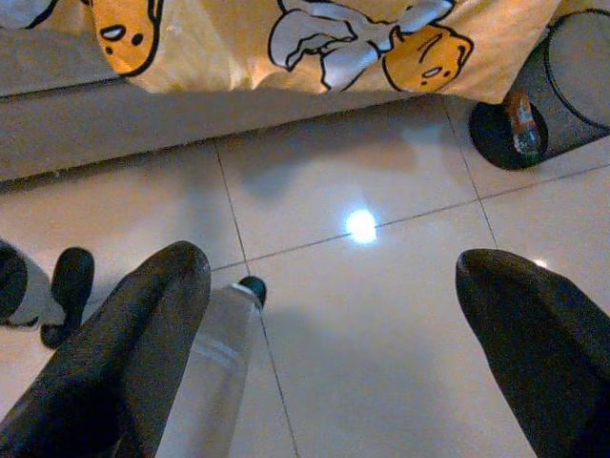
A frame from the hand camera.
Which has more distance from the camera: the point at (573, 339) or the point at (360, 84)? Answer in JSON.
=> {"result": "point at (360, 84)"}
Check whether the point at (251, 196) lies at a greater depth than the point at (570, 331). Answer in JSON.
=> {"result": true}
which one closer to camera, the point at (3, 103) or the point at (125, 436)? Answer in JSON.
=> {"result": "point at (125, 436)"}
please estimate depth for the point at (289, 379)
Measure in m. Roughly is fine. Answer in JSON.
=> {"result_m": 0.68}
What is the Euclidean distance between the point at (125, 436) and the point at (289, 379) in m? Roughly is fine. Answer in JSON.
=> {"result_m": 0.67}
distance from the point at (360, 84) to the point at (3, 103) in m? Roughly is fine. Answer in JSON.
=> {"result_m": 0.49}
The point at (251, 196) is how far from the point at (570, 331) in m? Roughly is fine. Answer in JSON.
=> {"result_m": 0.70}
